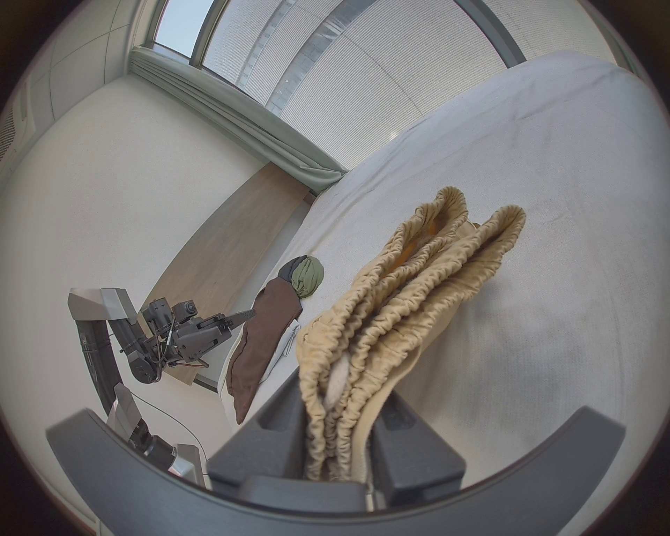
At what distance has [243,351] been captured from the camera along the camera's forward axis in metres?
0.50

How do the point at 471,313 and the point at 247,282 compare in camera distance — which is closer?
the point at 471,313

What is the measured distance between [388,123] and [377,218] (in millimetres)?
943

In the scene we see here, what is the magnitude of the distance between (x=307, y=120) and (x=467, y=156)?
45.69 inches

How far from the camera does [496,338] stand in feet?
0.41

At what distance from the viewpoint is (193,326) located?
23.1cm

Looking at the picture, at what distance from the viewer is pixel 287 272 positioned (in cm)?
58.5

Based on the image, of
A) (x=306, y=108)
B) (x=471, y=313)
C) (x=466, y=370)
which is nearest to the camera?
(x=466, y=370)

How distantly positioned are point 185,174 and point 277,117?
0.69 meters

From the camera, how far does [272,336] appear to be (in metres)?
0.44

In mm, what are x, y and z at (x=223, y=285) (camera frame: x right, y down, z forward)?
(-575, 86, 860)

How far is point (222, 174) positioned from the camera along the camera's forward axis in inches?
40.28

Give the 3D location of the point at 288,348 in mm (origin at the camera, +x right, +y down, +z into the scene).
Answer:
(-107, 189, 405)

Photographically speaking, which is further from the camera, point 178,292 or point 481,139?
point 178,292

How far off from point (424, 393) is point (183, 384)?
103.7cm

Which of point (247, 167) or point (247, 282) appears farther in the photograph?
point (247, 167)

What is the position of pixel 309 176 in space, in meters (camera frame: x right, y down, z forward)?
(-0.168, -0.653, 1.184)

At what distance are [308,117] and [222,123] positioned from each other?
62.6cm

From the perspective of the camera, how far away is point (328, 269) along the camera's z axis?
48.0cm

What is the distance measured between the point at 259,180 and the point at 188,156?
538 millimetres

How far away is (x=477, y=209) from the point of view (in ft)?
0.70

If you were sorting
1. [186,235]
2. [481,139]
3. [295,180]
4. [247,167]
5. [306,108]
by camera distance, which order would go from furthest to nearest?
[295,180]
[247,167]
[306,108]
[186,235]
[481,139]

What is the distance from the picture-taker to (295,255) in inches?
30.66
